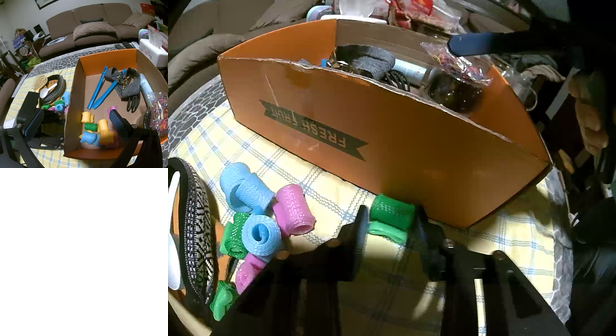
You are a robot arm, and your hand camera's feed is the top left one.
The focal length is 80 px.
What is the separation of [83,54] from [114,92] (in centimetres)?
35.3

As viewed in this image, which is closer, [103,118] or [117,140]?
[117,140]

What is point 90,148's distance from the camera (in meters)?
0.156

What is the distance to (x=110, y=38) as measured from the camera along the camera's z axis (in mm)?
808

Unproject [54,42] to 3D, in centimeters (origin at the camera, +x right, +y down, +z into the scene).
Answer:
(-44.7, -66.3, 106.2)

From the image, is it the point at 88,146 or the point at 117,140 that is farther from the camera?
the point at 88,146

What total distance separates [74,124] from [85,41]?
93.3cm

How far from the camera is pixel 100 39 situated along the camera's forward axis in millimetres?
834

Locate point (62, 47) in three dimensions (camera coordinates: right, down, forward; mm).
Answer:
(-283, -486, 956)

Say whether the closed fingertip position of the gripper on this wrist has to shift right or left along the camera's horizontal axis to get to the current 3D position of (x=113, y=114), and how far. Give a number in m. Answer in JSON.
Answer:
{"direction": "right", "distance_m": 0.052}

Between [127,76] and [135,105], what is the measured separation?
122mm

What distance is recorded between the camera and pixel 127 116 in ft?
0.617

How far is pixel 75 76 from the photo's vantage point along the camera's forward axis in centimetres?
22.7

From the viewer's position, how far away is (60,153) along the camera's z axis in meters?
0.156

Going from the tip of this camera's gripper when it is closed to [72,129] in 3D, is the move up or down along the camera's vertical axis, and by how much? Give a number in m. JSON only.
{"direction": "down", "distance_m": 0.056}

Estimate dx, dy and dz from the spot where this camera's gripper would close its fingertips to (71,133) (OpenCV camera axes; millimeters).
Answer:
(-13, 63, 12)

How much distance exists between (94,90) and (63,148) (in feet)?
0.683

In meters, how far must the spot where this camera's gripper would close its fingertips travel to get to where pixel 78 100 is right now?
0.088

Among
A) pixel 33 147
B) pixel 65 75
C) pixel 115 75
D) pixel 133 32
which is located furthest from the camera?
pixel 133 32

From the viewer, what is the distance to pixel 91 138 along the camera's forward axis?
0.470 ft

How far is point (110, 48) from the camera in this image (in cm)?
47.1

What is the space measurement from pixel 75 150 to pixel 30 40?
2.007m

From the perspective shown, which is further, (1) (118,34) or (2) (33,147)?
(1) (118,34)

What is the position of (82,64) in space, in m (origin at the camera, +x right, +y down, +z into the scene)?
(-0.006, -0.074, 0.303)

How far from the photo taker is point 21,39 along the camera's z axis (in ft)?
3.750

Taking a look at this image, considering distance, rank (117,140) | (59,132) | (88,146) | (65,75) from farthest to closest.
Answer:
1. (65,75)
2. (59,132)
3. (88,146)
4. (117,140)

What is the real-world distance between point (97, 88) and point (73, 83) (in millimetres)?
93
